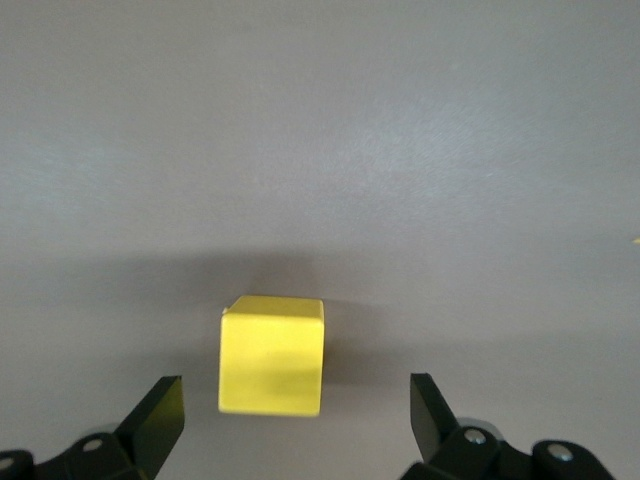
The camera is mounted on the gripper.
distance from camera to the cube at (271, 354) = 7.2 inches.
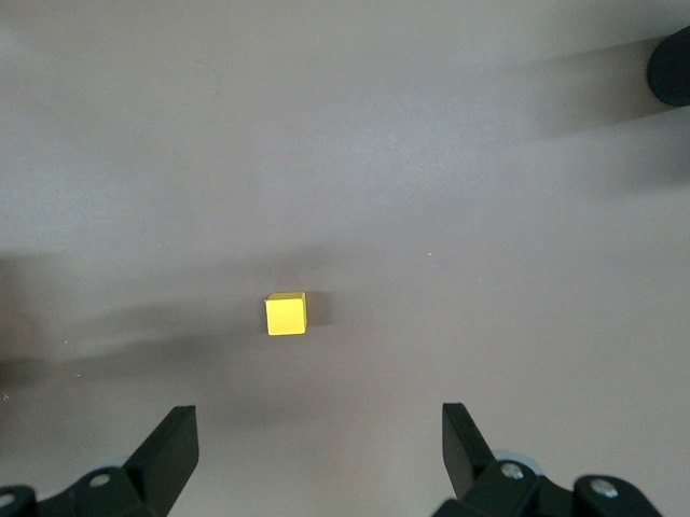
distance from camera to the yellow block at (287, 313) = 22.1 inches.
